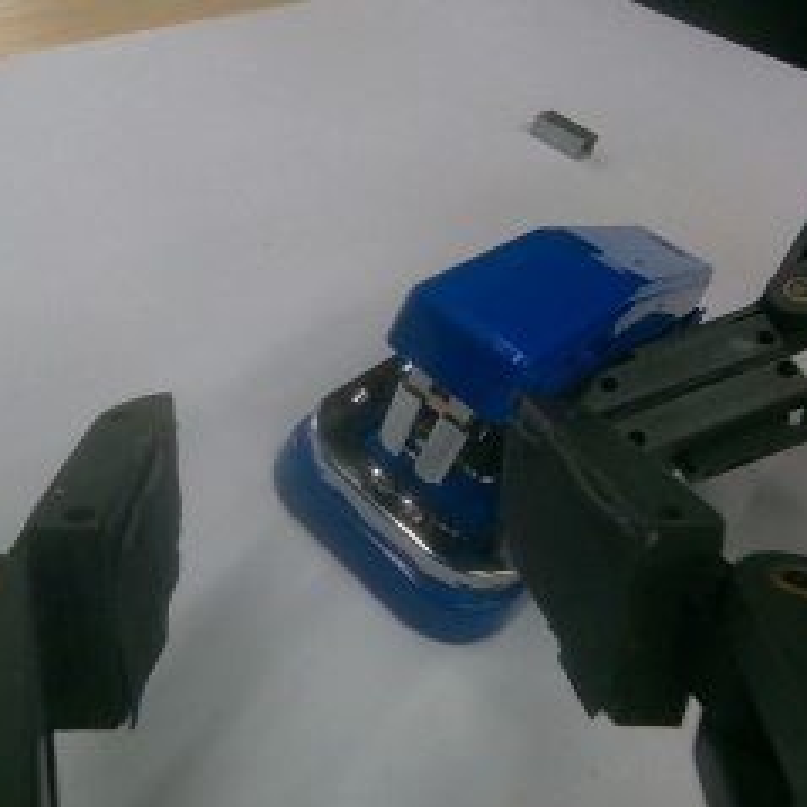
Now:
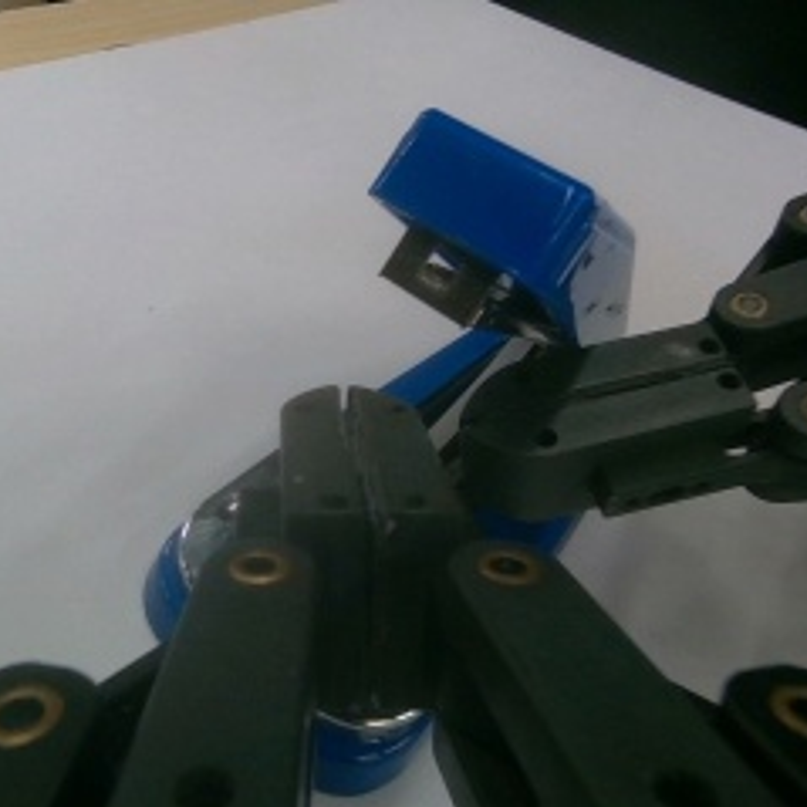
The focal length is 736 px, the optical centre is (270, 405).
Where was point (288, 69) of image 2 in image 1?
[382, 39]
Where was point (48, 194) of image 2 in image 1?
[169, 143]
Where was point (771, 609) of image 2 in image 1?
out of view
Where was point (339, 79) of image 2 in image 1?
[430, 49]
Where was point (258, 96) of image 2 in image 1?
[354, 62]
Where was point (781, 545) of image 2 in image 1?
out of view
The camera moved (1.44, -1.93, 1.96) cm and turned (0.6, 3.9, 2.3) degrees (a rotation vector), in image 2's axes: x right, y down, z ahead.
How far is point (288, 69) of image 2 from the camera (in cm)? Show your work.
Same point in image 1: (382, 39)
Lens distortion: small
Corrected for the turn = (382, 39) rotated by (-0.6, -3.9, -2.3) degrees = (316, 48)
Parallax in x = 316 − 288 = 28 px
Pixels from centre = 316 − 270 = 46 px
Depth = (focal length × move right − pixels from centre × move ahead) / parallax = (736 × 1.44 − 46 × 1.96) / 28 = (1059.84 − 90.16) / 28 = 969.68 / 28 = 34.6 cm
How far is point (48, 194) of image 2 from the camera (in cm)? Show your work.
Same point in image 1: (169, 143)
Lens distortion: small
Corrected for the turn = (169, 143) rotated by (-0.6, -3.9, -2.3) degrees = (107, 154)
Parallax in x = 107 − 48 = 59 px
Pixels from centre = 107 − 270 = -163 px
Depth = (focal length × move right − pixels from centre × move ahead) / parallax = (736 × 1.44 − (-163) × 1.96) / 59 = (1059.84 − (-319.48)) / 59 = 1379.32 / 59 = 23.4 cm
